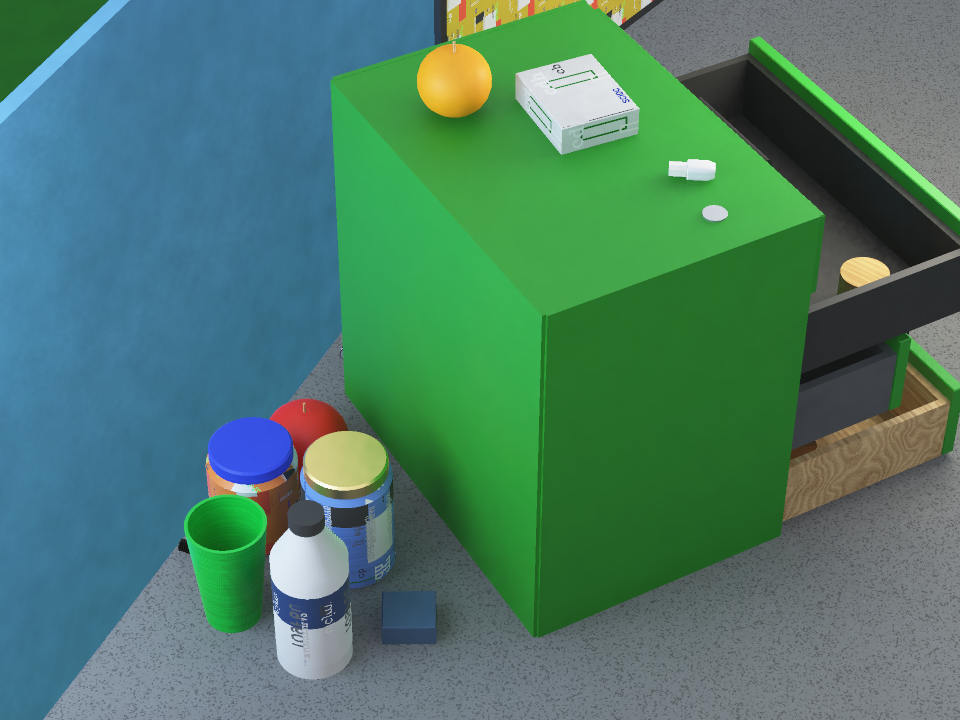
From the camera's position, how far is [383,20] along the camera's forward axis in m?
3.149

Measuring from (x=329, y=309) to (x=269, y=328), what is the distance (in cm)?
18.8

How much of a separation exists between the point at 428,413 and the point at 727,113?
453 millimetres

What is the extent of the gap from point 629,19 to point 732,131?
55.9 cm

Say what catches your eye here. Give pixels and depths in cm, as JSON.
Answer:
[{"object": "jar", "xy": [256, 469], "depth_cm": 204.2}, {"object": "bottle", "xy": [311, 595], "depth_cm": 193.1}]

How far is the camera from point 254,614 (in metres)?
2.035

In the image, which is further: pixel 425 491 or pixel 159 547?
pixel 159 547

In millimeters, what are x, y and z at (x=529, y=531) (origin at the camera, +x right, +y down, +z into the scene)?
(41, 143, 1963)

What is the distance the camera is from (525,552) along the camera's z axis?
78.21 inches

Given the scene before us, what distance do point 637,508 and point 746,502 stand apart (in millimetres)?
126

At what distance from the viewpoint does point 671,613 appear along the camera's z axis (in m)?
2.058

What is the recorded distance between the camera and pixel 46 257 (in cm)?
249.0

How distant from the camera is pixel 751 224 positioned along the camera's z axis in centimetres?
188.1

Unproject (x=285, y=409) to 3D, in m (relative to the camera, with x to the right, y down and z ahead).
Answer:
(-0.178, 0.045, 2.151)

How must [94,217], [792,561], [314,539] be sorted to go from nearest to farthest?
[314,539]
[792,561]
[94,217]

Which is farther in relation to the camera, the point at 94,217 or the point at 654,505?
the point at 94,217

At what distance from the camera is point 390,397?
2.160 meters

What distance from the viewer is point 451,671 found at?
6.584 feet
